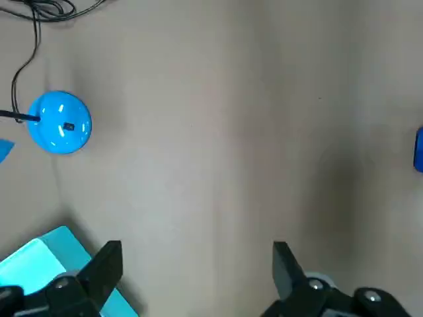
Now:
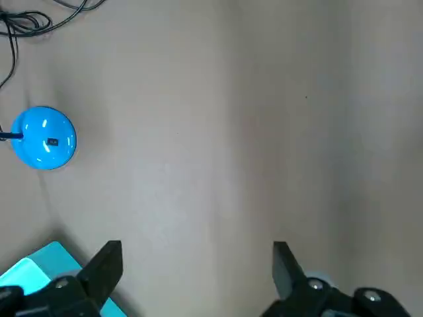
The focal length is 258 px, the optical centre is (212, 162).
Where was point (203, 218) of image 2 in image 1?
[211, 211]
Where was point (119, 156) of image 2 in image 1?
[133, 145]
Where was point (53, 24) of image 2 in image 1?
[77, 11]
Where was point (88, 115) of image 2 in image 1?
[104, 103]
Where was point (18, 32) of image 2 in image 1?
[43, 16]
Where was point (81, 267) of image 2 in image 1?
[87, 253]
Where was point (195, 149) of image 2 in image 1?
[207, 143]
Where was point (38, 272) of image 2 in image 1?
[47, 253]
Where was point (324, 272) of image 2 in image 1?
[324, 269]
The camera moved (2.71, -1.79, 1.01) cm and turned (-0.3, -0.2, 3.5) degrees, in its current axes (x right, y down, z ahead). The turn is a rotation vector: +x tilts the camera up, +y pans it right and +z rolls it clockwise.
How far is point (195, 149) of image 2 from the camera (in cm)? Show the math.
In image 1: (207, 143)
Lens distortion: small
Corrected for the turn = (207, 143) rotated by (0.3, 0.2, -3.5) degrees = (207, 142)
Parallax in x = 207 − 195 = 12 px
Pixels from centre = 207 − 212 = -5 px
Depth = (focal length × move right − pixels from centre × move ahead) / parallax = (258 × 2.71 − (-5) × 1.01) / 12 = (699.18 − (-5.05)) / 12 = 704.23 / 12 = 58.7 cm
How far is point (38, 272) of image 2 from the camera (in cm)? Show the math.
In image 1: (47, 253)
Lens distortion: small
Corrected for the turn = (47, 253) rotated by (0.3, 0.2, -3.5) degrees = (54, 261)
Parallax in x = 54 − 38 = 16 px
Pixels from centre = 54 − 212 = -158 px
Depth = (focal length × move right − pixels from centre × move ahead) / parallax = (258 × 2.71 − (-158) × 1.01) / 16 = (699.18 − (-159.58)) / 16 = 858.76 / 16 = 53.7 cm
